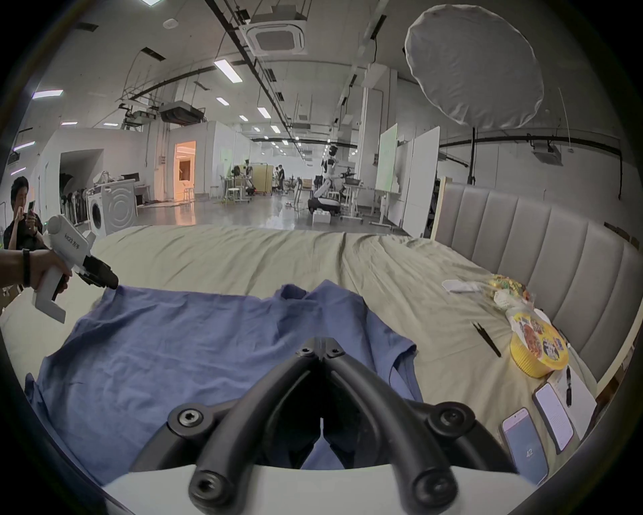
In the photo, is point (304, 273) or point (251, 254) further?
point (251, 254)

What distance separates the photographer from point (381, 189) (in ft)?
12.19

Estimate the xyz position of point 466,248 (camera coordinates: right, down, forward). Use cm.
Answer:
(66.9, -4.4, 71.6)

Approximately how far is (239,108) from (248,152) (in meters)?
1.96

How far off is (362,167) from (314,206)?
255.5 cm

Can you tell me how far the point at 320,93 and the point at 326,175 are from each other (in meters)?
4.91

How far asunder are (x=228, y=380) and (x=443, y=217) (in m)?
1.12

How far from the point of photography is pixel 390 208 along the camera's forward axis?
12.908ft

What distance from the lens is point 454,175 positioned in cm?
706.7

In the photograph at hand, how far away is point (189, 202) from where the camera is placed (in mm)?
5305

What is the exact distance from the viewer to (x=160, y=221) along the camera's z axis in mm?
3189

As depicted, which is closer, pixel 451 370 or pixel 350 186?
pixel 451 370

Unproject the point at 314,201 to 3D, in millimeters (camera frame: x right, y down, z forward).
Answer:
(-161, -1208, 3932)

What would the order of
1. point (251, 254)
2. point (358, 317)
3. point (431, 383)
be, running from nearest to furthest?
point (431, 383) < point (358, 317) < point (251, 254)

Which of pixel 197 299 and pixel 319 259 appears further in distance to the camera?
pixel 319 259

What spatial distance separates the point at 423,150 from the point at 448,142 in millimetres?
6986

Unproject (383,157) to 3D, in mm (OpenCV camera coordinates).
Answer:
(1358, -2224, 3692)

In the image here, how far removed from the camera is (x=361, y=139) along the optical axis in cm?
511.5

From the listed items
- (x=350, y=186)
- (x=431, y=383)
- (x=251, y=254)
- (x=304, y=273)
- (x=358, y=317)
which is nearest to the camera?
(x=431, y=383)

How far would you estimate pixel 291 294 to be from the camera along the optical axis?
1.174ft

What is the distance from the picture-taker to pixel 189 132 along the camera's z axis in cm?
495.4

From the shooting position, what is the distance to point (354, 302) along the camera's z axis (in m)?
0.34

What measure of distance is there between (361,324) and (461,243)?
2.514 feet
